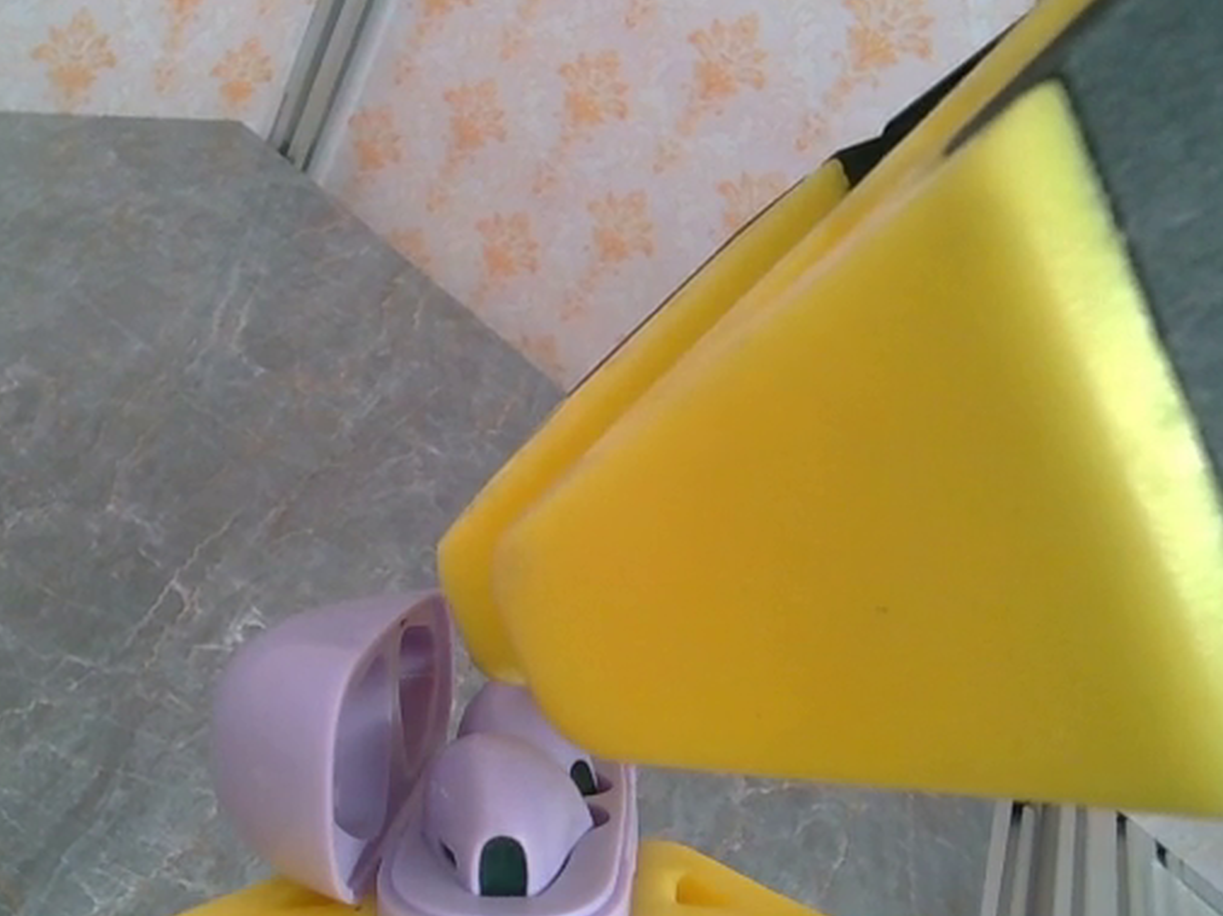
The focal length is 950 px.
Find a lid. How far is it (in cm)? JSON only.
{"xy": [334, 702], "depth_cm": 7.0}
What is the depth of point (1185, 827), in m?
0.602
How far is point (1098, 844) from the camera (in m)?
0.576
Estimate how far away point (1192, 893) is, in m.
0.585
